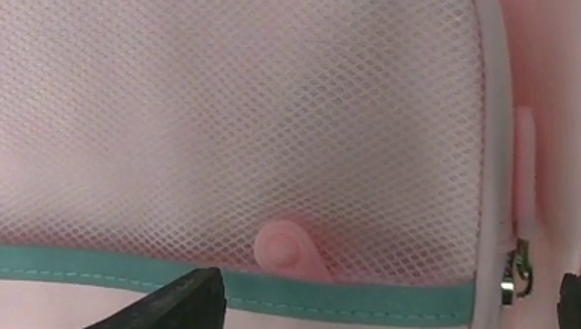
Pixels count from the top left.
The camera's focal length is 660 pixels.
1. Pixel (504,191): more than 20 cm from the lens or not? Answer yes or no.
No
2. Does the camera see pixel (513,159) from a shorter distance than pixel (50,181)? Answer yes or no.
Yes
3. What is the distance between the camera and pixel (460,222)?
About 14.2 cm
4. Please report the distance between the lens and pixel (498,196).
About 14.1 cm
